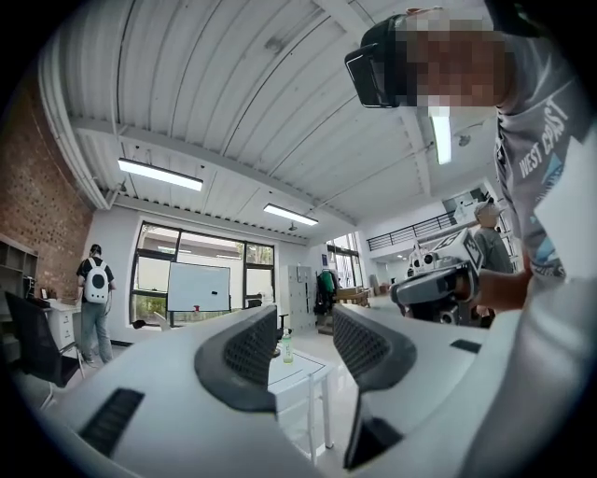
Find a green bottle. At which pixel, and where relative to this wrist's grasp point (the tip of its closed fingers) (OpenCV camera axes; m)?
(286, 349), offset (-0.092, 0.649, 0.634)

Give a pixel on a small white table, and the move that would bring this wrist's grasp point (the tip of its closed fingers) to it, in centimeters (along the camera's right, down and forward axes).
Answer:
[313,365], offset (7.3, 70.6, 55.3)

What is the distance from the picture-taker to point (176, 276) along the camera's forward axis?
2.060 metres

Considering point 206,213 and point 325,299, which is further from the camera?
point 325,299

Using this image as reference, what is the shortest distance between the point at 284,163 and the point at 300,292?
3.259 m

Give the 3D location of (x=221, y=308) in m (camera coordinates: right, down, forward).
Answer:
(-1.591, 1.435, 2.455)

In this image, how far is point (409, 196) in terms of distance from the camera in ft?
9.085

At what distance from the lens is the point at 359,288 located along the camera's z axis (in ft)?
14.302

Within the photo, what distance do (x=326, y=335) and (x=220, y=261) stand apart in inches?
130.72

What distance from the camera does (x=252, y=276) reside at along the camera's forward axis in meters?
3.764

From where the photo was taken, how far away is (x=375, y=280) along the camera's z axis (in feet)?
23.126

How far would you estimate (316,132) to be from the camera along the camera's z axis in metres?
1.437

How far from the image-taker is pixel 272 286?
161.22 inches

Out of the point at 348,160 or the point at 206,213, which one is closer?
the point at 348,160

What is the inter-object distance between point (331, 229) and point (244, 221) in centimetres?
260.4

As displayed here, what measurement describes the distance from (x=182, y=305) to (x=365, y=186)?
4.088 metres

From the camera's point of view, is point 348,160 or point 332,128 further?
point 348,160

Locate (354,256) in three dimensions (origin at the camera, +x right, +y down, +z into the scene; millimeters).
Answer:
(2667, 922, 6699)

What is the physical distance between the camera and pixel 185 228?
9.324 ft
